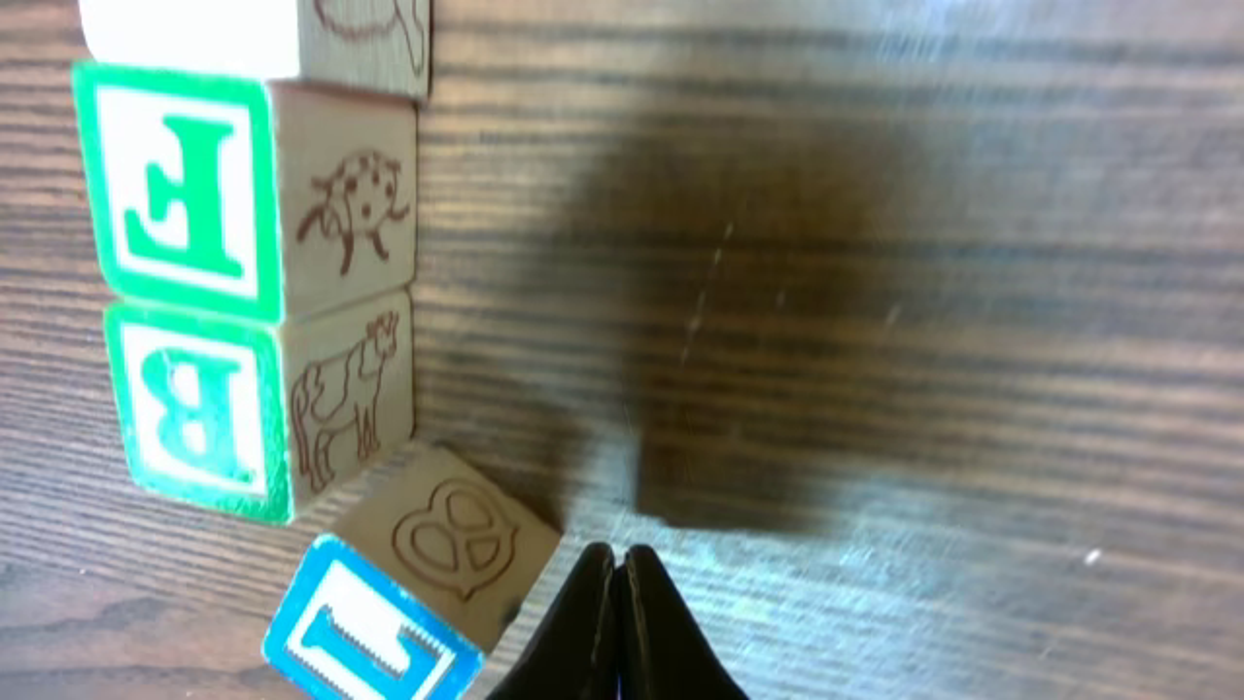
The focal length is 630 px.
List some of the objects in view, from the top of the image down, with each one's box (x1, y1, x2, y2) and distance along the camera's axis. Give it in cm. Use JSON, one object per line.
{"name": "wooden alphabet block", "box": [80, 0, 430, 99], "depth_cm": 8.0}
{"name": "wooden alphabet block", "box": [74, 64, 416, 323], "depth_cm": 7.6}
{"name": "wooden alphabet block", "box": [105, 290, 414, 523], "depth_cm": 8.5}
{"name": "wooden alphabet block", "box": [264, 449, 560, 698], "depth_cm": 8.7}

